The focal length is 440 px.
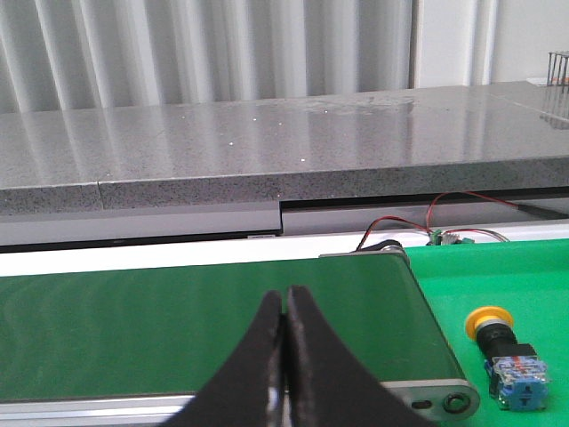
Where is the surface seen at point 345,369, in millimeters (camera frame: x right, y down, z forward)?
(11, 29, 76)

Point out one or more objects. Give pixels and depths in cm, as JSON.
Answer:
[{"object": "dark green conveyor belt", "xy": [179, 330], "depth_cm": 32.0}, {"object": "button", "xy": [504, 357], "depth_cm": 32.6}]

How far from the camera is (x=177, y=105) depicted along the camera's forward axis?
1.06 metres

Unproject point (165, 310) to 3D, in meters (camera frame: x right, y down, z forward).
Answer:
(-0.090, 0.084, 0.342)

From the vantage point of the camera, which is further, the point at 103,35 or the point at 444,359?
the point at 103,35

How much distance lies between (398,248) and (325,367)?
343mm

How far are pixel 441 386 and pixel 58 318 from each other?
28.0 cm

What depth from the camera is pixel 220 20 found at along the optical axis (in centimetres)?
99.3

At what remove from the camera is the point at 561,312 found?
1.337 feet

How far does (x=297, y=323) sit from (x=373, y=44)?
3.415 feet

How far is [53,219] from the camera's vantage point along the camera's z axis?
1.951 feet

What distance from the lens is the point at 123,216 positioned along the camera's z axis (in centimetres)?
59.6

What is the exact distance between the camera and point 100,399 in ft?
0.87

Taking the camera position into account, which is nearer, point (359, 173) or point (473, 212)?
point (359, 173)

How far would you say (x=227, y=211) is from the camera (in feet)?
1.94

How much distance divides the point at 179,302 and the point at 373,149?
0.37 meters

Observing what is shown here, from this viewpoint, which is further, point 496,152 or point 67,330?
point 496,152

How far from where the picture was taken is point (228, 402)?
0.07 m
